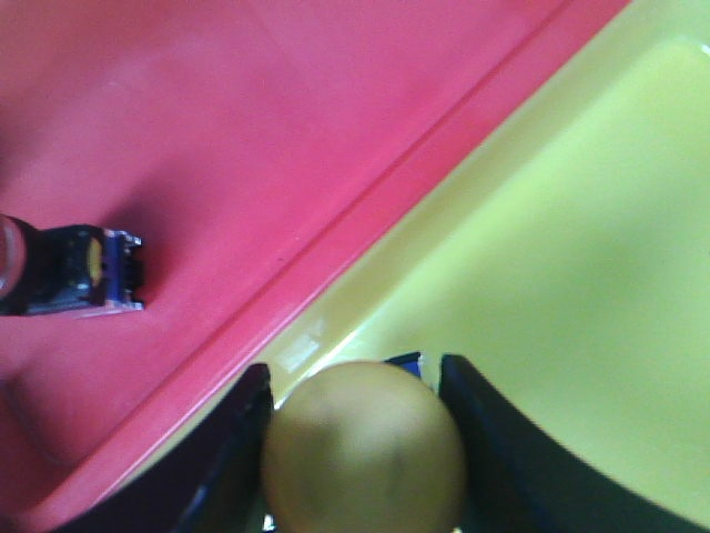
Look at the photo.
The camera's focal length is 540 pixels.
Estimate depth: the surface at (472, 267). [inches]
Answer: 8.0 in.
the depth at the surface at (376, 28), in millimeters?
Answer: 222 mm.
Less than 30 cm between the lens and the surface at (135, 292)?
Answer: Yep.
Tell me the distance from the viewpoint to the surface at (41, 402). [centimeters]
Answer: 22.4 cm.
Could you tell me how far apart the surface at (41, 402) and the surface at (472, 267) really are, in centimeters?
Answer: 18.1 cm.
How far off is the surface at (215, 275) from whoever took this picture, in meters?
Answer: 0.219 m.
